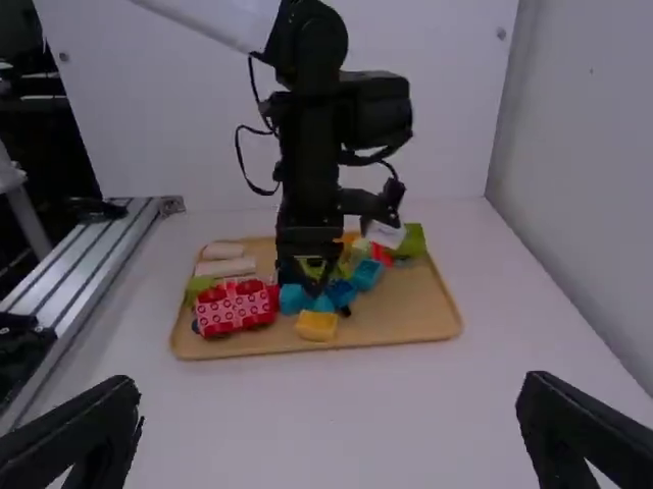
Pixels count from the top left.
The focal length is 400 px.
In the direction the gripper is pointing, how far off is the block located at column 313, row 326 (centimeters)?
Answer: 33.7
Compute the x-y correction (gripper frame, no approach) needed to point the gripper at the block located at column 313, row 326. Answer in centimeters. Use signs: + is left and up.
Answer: (2.0, -23.2)
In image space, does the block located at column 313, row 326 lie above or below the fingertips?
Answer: above
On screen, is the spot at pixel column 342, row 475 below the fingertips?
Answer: yes
